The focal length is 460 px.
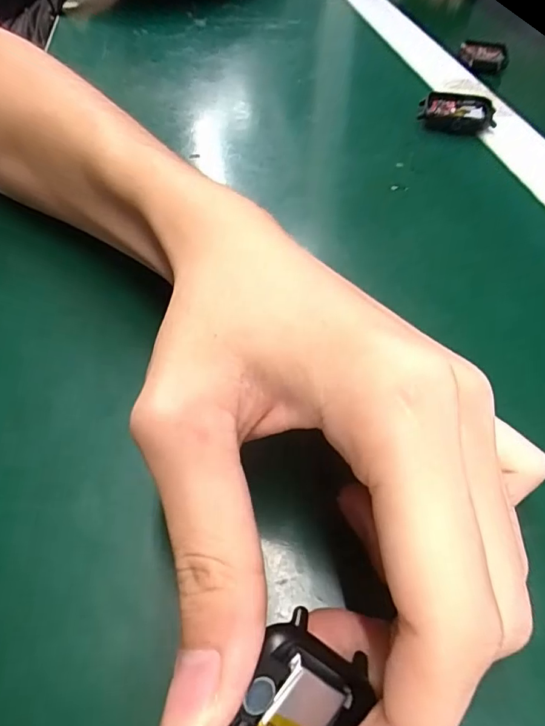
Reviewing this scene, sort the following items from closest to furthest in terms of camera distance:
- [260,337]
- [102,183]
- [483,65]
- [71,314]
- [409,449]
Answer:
[409,449], [260,337], [102,183], [71,314], [483,65]

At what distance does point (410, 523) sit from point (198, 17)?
52.1cm

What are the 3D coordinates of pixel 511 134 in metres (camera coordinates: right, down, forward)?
(0.161, -0.154, 0.314)

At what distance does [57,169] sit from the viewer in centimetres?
19.8

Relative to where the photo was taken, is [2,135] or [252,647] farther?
[2,135]

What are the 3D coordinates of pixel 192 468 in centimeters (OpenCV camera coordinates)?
(-1.8, 2.4, 10.5)

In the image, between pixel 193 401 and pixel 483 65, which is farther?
pixel 483 65

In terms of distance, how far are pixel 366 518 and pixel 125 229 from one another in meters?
0.14

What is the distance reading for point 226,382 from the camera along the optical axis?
113 mm

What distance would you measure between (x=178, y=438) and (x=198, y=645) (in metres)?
0.04

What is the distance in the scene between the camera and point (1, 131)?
215mm

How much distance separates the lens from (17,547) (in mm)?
140

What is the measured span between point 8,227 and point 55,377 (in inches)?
4.56

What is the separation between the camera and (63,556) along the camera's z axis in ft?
0.46

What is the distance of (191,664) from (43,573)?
2.62 inches

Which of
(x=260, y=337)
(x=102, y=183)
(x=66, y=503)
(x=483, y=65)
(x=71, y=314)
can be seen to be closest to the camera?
(x=260, y=337)

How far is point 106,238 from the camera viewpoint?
201mm

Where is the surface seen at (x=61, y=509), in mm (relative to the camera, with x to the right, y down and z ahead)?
(-67, 47, 147)

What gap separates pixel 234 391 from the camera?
11.3cm

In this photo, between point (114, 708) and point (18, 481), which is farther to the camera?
point (18, 481)

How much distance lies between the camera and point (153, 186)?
16.5cm

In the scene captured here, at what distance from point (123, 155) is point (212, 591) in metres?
0.15

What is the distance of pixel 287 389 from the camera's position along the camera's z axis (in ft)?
0.36
